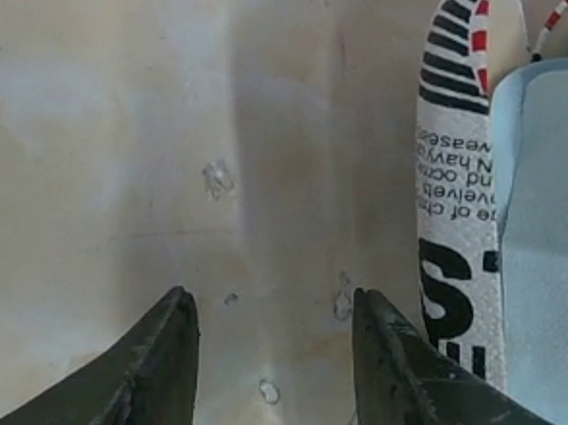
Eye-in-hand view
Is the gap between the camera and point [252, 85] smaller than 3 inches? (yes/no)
no

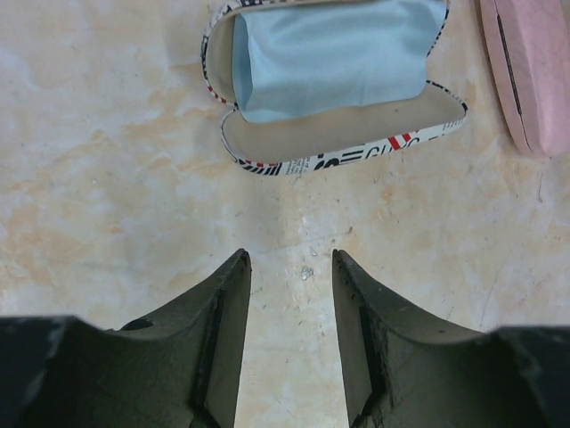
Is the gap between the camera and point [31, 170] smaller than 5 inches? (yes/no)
no

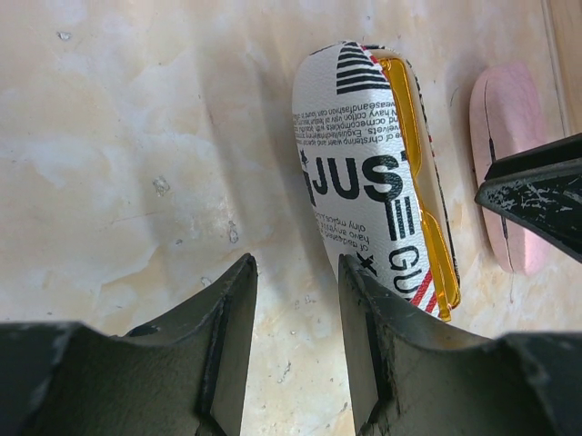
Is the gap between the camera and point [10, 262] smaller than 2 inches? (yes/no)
no

